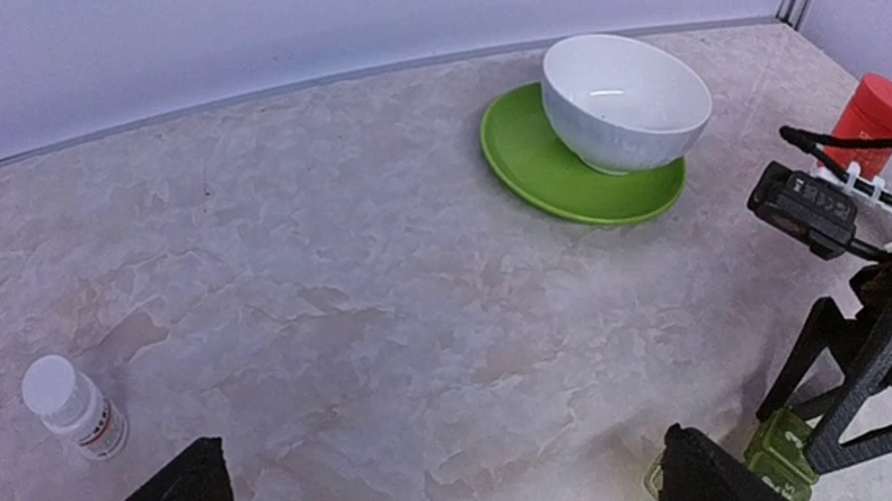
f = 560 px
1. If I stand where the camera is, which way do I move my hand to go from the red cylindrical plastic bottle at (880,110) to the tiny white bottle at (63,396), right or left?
Left.
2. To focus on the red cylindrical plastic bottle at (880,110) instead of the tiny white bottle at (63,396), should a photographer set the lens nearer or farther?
Farther.
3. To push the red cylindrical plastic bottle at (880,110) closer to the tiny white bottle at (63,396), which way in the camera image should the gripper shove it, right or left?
Left.
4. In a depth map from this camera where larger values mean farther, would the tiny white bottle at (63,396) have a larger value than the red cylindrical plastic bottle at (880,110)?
No.
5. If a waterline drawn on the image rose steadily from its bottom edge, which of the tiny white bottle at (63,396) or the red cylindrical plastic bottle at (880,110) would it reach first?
The tiny white bottle.
